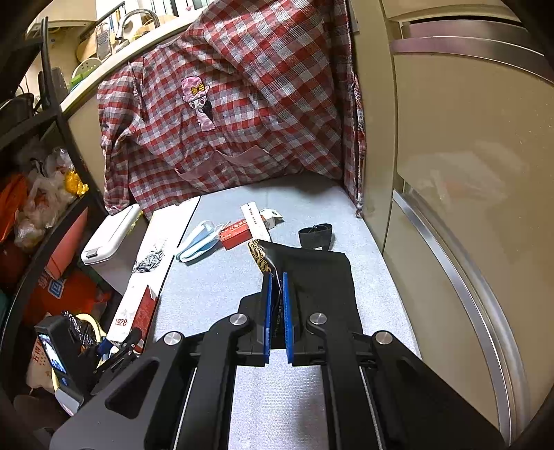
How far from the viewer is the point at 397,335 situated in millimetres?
206

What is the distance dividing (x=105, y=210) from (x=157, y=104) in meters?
0.471

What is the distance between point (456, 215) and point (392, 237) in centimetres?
13.9

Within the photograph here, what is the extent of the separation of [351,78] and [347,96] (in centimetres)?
4.2

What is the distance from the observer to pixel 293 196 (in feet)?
1.567

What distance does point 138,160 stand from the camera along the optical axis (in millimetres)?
545

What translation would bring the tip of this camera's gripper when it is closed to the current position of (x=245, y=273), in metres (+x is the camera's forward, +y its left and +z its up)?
(0.211, 0.053, -0.040)

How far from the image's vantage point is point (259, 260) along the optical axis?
0.477 feet

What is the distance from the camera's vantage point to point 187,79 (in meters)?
0.382

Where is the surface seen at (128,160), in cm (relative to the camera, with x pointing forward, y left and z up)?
(52.4, 46.2, 20.7)

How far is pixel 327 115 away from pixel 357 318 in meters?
0.314

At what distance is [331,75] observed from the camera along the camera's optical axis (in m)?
0.258

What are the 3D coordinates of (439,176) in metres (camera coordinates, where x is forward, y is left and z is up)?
(0.140, -0.140, 0.044)

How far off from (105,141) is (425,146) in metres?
0.726

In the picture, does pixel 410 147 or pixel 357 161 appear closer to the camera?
pixel 410 147

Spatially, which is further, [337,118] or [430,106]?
[337,118]

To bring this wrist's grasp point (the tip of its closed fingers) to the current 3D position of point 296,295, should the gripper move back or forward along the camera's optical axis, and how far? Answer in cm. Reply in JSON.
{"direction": "back", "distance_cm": 3.2}

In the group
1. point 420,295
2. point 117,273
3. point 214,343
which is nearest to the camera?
point 214,343

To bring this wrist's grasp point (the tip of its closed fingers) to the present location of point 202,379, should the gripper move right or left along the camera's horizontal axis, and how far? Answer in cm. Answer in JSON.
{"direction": "left", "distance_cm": 2.2}

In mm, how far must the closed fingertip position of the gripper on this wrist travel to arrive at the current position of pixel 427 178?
165

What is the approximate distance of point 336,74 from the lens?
261 mm

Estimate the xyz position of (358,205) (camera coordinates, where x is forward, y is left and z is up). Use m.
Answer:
(0.355, -0.144, 0.039)

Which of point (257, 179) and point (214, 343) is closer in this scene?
point (214, 343)

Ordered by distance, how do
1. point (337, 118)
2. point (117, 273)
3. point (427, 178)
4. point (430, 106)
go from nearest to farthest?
point (430, 106) → point (427, 178) → point (337, 118) → point (117, 273)

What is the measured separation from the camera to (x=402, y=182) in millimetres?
211

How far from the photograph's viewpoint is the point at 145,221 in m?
0.623

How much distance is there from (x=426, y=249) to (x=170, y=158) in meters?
0.604
